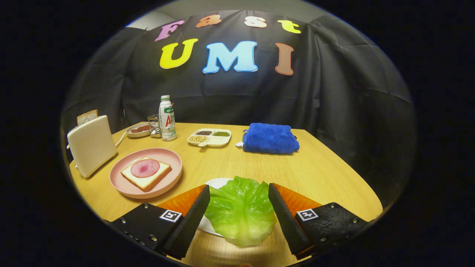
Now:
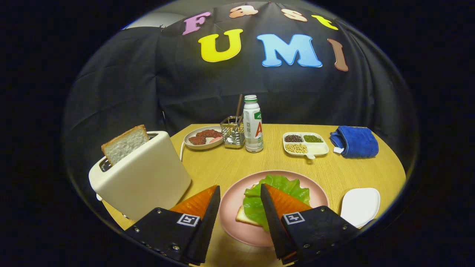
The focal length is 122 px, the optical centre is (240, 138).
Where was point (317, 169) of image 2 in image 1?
[204, 156]
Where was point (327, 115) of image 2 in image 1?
[260, 117]
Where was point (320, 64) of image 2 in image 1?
[255, 69]
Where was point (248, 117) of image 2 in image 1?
[160, 111]
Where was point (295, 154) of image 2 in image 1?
[192, 143]
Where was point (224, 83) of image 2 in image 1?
[170, 87]
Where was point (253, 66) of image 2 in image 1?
[196, 72]
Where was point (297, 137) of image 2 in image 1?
[209, 132]
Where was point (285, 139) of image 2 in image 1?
[197, 133]
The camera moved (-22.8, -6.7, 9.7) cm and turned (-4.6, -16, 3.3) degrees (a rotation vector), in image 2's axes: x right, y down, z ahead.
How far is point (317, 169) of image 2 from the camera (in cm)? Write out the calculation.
Same point in image 1: (204, 156)
Lens distortion: too large to triangulate
Depth ≈ 29.3 cm
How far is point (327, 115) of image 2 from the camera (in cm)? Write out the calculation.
Same point in image 1: (260, 117)
Lens distortion: too large to triangulate
Depth ≈ 63.9 cm
